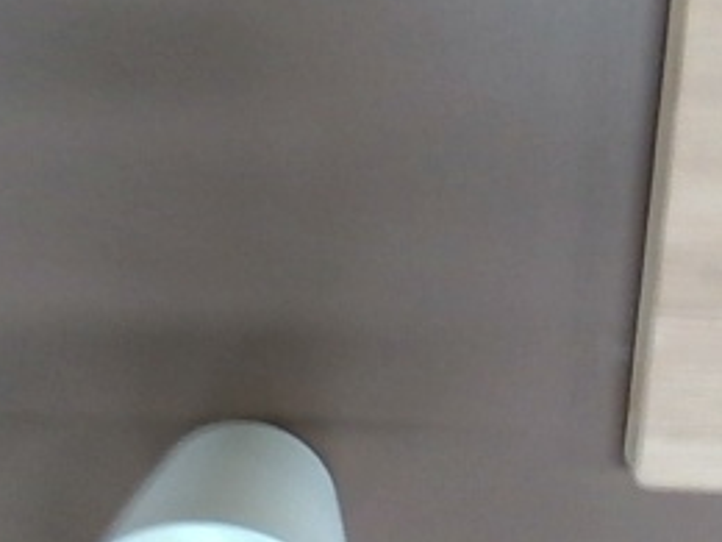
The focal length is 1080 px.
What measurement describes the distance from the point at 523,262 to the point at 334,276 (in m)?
0.054

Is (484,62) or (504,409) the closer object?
(484,62)

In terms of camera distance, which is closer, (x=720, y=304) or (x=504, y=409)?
(x=720, y=304)

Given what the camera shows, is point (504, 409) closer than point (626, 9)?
No

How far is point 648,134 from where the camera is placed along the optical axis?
0.300m

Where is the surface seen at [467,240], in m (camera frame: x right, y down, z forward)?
(0.030, -0.008, 0.309)

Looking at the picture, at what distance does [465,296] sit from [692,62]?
87mm

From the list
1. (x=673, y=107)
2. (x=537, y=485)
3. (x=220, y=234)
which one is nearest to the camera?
(x=673, y=107)

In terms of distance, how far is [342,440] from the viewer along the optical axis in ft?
1.076

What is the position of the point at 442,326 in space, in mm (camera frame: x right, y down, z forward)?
(23, 16, 316)

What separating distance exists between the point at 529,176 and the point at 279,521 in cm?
11.8

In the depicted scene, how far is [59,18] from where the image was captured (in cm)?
29.3

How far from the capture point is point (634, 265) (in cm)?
31.0

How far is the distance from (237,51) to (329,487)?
0.128 m

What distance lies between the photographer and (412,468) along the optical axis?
1.082ft

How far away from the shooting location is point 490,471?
33.0 cm

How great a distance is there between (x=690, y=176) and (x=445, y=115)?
0.066m

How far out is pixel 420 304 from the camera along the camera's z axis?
0.315 meters

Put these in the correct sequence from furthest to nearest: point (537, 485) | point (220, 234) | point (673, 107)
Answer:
point (537, 485)
point (220, 234)
point (673, 107)

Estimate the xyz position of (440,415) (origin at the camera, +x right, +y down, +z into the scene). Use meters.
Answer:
(0.023, 0.044, 0.325)

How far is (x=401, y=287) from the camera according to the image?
1.028ft

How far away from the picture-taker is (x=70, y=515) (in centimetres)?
33.7

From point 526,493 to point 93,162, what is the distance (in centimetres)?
16.3
